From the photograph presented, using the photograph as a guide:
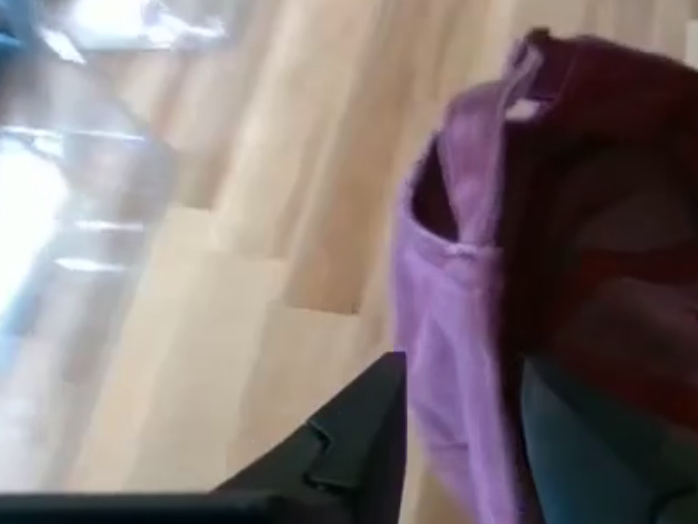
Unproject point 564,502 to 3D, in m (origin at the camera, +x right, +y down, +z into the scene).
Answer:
(0.033, 0.036, 0.080)

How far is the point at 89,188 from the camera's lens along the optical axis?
0.34 metres

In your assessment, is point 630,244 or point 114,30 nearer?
point 630,244

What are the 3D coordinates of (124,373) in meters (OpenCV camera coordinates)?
(-0.109, 0.055, 0.291)

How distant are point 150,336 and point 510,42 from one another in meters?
0.24

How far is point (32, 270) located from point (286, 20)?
0.20 m

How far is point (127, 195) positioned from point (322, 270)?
128 mm

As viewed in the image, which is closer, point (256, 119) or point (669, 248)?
point (669, 248)

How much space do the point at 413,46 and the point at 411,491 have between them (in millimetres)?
230

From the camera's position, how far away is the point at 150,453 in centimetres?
27.1

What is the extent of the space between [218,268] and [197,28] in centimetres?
16.5

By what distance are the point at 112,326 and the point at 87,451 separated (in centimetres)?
6.2

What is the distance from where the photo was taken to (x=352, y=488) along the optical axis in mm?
57

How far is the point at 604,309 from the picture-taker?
0.21m

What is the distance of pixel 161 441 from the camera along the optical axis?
272 mm

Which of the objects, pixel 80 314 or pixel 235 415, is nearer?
pixel 235 415

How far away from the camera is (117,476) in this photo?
0.894 ft

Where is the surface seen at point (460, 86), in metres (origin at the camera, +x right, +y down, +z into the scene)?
(0.059, -0.092, 0.293)

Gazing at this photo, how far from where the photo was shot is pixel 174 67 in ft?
1.18

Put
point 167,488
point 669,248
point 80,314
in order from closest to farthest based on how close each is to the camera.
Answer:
1. point 669,248
2. point 167,488
3. point 80,314

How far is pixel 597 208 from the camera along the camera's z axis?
0.21 meters

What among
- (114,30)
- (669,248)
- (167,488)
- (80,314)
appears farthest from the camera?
(114,30)

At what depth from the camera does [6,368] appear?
31.5cm
